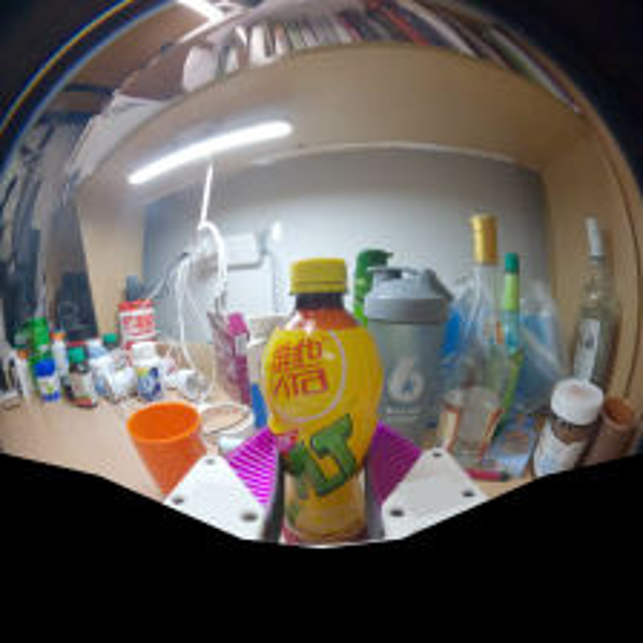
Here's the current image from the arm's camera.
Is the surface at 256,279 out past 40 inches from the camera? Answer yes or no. no
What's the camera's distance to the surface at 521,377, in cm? 27 centimetres
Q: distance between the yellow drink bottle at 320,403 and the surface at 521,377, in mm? 343 millimetres
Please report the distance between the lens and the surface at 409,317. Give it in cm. 21 centimetres
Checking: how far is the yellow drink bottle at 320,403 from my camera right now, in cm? 9 centimetres
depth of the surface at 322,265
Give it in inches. 4 inches
